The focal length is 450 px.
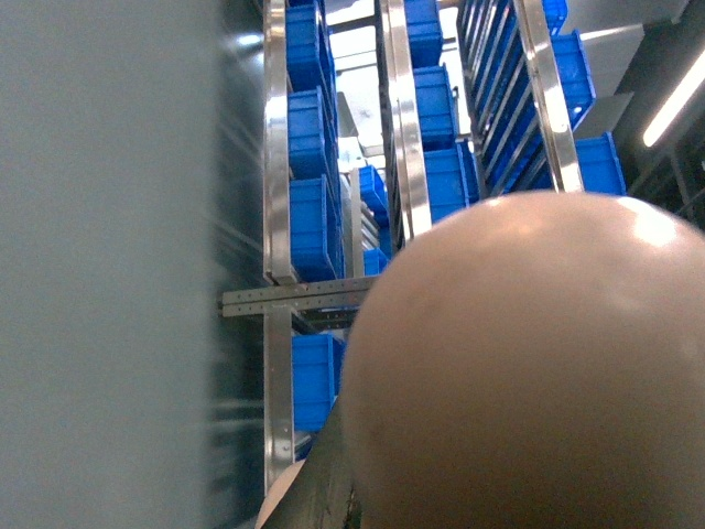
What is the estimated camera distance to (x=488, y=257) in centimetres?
6.4

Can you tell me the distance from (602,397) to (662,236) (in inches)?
1.01

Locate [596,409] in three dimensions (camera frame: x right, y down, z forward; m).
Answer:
(0.028, 0.016, 0.054)

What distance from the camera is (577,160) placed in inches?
60.89

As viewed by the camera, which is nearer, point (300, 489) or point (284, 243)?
point (300, 489)

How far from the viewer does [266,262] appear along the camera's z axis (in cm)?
168.4

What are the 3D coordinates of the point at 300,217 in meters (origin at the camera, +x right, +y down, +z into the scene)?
(-0.255, -0.229, 1.776)

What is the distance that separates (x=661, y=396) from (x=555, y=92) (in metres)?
1.861

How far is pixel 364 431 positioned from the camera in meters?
0.066

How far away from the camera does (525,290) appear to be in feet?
0.196

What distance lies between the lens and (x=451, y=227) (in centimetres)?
7.2

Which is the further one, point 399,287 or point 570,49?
point 570,49

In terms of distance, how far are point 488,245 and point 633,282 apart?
1.9 cm

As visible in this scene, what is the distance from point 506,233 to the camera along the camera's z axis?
6.6cm

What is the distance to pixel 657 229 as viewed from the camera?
6.3 centimetres

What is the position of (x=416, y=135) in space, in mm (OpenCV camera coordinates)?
(208, -549, 1737)

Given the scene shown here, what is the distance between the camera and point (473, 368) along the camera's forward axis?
0.058 meters

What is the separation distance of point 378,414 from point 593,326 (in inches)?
1.24

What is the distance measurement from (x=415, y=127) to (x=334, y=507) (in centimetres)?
180.0

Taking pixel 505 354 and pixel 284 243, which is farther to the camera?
pixel 284 243

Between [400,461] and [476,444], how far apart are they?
1.1 cm
